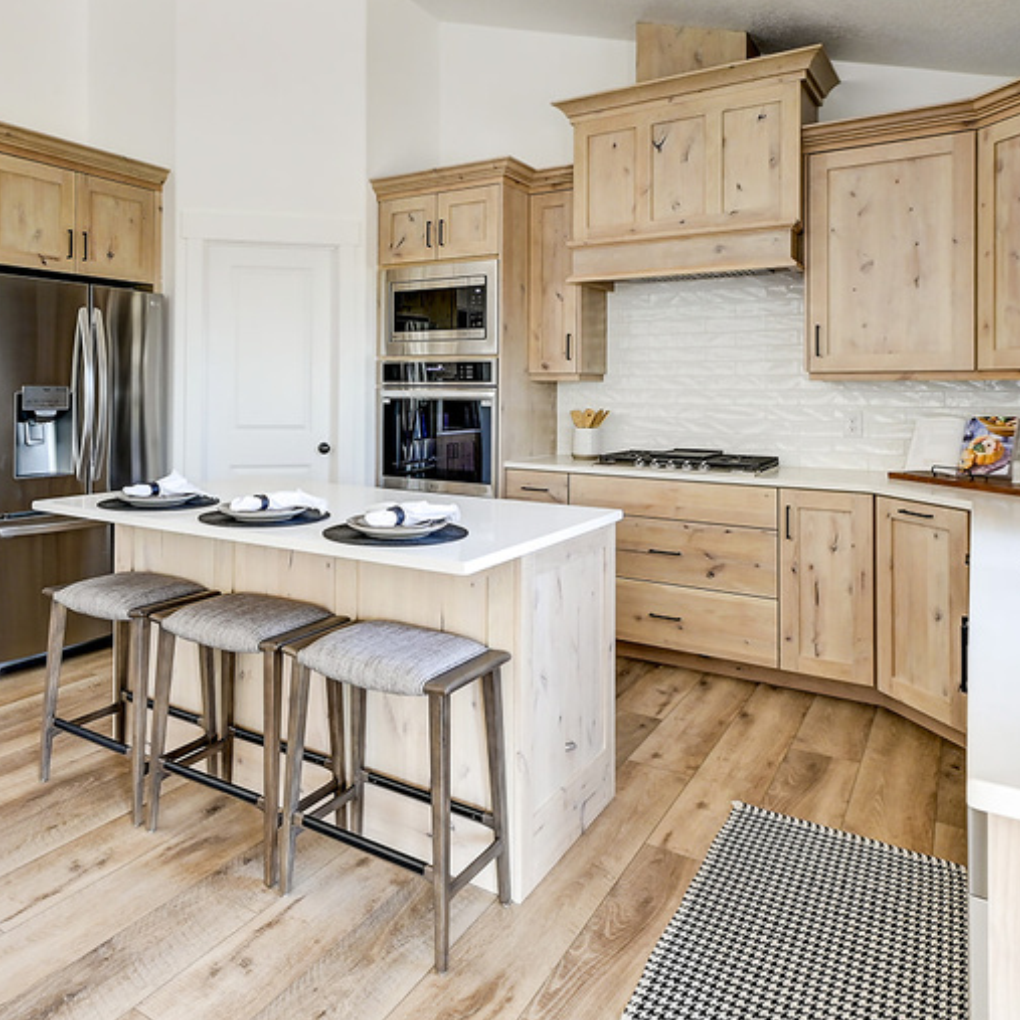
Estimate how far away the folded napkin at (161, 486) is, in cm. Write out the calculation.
Edge pixels: (124, 498), (189, 482)
Physical size ≈ 20.7 cm
Apparent size = √((189 - 124)² + (498 - 482)²) = 67 px
Focal length ≈ 860 px
Depth = focal length × physical size / apparent size = 860 × 20.7 / 67 = 265.7 cm
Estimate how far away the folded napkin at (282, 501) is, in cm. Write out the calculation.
Edge pixels: (223, 505), (325, 502)
Physical size ≈ 27.9 cm
Apparent size = √((325 - 223)² + (505 - 502)²) = 102 px
Depth = focal length × physical size / apparent size = 860 × 27.9 / 102 = 235.2 cm
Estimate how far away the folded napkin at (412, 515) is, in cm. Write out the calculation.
Edge pixels: (353, 521), (459, 510)
Physical size ≈ 26.4 cm
Apparent size = √((459 - 353)² + (521 - 510)²) = 107 px
Depth = focal length × physical size / apparent size = 860 × 26.4 / 107 = 212.2 cm
